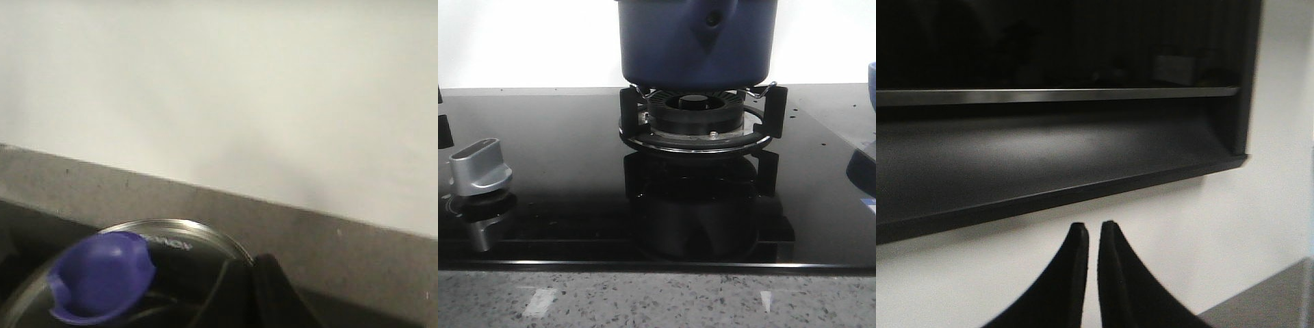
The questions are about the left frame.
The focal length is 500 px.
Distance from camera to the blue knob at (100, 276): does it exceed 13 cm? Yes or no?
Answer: yes
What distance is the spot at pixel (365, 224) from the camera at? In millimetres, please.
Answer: 526 mm
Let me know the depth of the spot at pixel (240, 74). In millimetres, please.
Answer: 482 mm
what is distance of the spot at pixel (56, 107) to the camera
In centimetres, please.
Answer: 62.2 cm
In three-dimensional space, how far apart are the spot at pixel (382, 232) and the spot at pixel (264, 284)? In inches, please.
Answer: 17.7 in
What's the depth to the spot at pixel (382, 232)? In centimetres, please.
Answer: 51.1 cm
